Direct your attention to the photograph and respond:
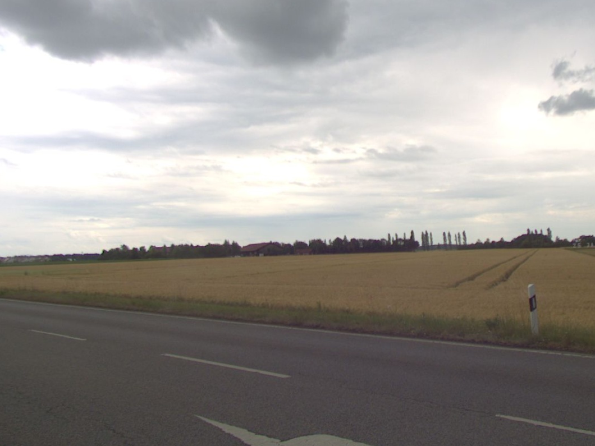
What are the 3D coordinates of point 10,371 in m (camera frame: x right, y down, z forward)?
(-4.15, 2.10, 8.47)

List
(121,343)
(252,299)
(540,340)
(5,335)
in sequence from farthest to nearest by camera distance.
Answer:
(252,299) > (5,335) > (121,343) > (540,340)

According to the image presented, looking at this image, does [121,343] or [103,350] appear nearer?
[103,350]

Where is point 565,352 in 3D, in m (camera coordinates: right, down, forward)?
(4.29, 2.00, 8.52)

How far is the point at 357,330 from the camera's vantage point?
467 inches

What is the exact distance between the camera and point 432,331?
10.6 m

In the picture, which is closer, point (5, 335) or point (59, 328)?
point (5, 335)

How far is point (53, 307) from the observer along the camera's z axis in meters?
22.7

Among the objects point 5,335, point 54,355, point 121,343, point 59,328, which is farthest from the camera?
point 59,328

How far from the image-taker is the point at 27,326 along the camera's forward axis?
50.0 feet

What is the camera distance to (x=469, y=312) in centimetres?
1630

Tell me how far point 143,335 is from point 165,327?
1641mm

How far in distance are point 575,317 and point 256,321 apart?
8.28 metres

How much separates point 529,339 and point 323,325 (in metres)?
4.86

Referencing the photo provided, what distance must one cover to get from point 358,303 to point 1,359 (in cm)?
1204

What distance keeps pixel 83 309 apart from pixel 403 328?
14.0 metres

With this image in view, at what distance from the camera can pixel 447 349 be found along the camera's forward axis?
30.7 feet

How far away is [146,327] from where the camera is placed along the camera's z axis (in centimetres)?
1428

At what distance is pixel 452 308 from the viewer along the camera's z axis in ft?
56.1

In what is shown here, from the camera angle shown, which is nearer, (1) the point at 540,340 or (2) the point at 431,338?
(1) the point at 540,340

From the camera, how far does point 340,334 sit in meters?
11.7

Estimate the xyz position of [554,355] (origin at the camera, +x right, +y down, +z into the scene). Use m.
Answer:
(3.96, 1.98, 8.21)

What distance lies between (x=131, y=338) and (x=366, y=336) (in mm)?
4955
